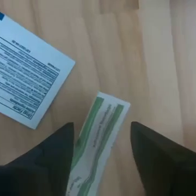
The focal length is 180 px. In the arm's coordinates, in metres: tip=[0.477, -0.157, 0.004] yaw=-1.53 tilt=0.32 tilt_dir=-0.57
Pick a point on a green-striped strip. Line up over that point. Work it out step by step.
Green-striped strip: pixel (98, 133)
Where the gripper would land: (102, 127)
Error right in the picture ≈ -0.002 m
Error up in the picture ≈ -0.004 m
Picture right, in the arm's axes = (cos(yaw), sin(yaw)) = (cos(-1.53), sin(-1.53)) = (0.041, -0.999)
Picture up, in the arm's axes = (-sin(yaw), cos(yaw)) = (0.999, 0.041)
Move = error right × picture right + error up × picture up = -0.002 × (0.041, -0.999) + (-0.004) × (0.999, 0.041) = (-0.004, 0.002) m
New position = tip + move = (0.477, -0.157) + (-0.004, 0.002) = (0.473, -0.155) m
Length of the move = √((-0.004)² + 0.002²) = 0.004 m
Lined up before the move (within 0.02 m)? 0.004 < 0.02, so yes
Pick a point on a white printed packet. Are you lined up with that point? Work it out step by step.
White printed packet: pixel (15, 76)
Where the gripper would land: (102, 127)
Error right in the picture ≈ -0.053 m
Error up in the picture ≈ 0.032 m
Picture right, in the arm's axes = (cos(yaw), sin(yaw)) = (cos(-1.53), sin(-1.53)) = (0.041, -0.999)
Picture up, in the arm's axes = (-sin(yaw), cos(yaw)) = (0.999, 0.041)
Move = error right × picture right + error up × picture up = -0.053 × (0.041, -0.999) + 0.032 × (0.999, 0.041) = (0.030, 0.054) m
New position = tip + move = (0.477, -0.157) + (0.030, 0.054) = (0.507, -0.103) m
Length of the move = √(0.030² + 0.054²) = 0.062 m
Lined up (within 0.02 m)? 0.062 ≥ 0.02, so no
